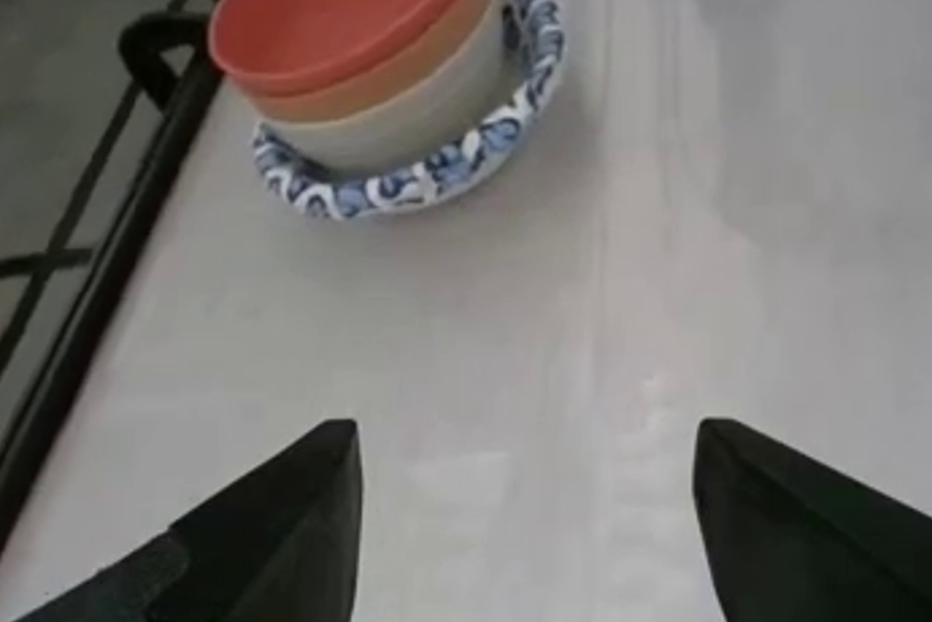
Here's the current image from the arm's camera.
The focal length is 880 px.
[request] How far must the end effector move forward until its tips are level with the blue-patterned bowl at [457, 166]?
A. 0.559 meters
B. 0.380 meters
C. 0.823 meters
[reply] B
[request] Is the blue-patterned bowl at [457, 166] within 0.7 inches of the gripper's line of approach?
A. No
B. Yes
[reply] A
